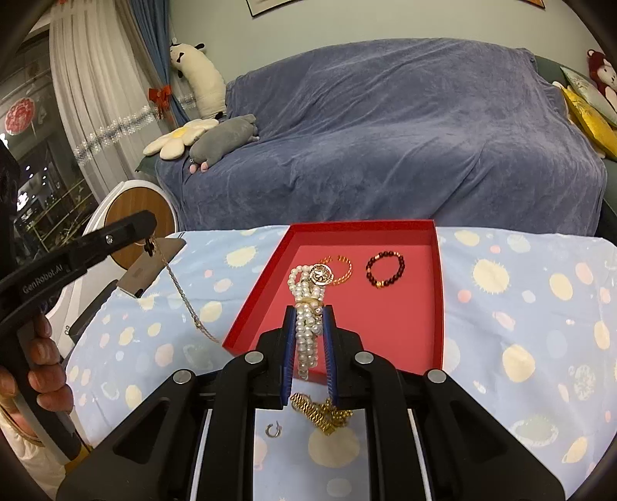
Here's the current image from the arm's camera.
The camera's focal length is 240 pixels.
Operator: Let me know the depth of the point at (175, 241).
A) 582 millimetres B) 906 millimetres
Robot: A
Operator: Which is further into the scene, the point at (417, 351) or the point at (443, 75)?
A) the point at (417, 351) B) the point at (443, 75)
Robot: B
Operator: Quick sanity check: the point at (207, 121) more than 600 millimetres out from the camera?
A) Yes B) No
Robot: A
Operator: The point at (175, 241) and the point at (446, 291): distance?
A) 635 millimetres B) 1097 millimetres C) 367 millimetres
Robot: A
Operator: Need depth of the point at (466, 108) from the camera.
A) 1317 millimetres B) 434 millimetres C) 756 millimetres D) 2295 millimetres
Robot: C
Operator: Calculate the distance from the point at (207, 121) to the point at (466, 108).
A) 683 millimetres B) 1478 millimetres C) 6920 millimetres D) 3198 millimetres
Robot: B
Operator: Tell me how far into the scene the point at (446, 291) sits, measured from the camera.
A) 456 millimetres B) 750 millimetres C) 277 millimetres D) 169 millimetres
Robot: C
